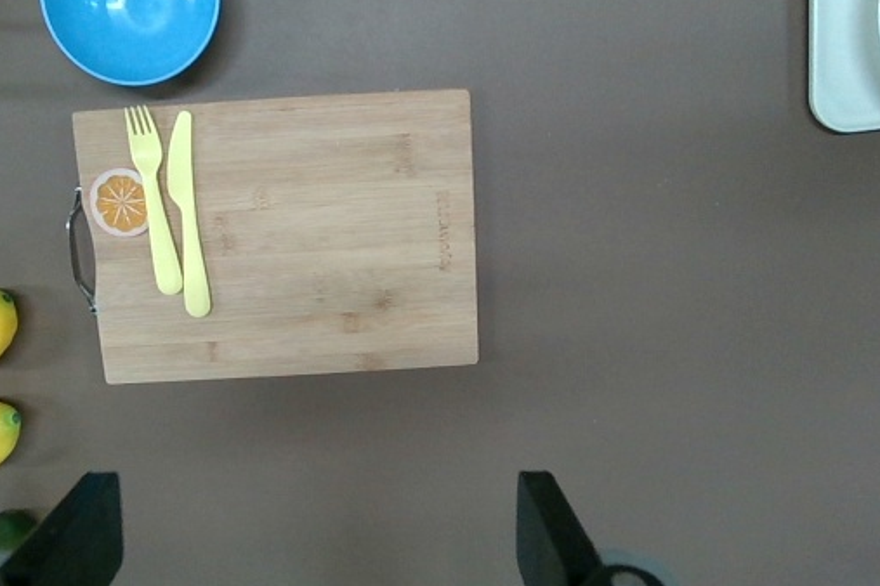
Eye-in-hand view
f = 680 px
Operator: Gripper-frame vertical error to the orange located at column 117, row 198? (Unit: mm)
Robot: Up: 56 millimeters.
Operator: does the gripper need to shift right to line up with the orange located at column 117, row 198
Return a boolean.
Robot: False
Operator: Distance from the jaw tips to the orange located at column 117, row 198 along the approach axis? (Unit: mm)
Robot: 401 millimeters.
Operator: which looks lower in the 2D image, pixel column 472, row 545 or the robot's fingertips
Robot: Pixel column 472, row 545.
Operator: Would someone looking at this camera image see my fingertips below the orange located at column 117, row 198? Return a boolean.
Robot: True.
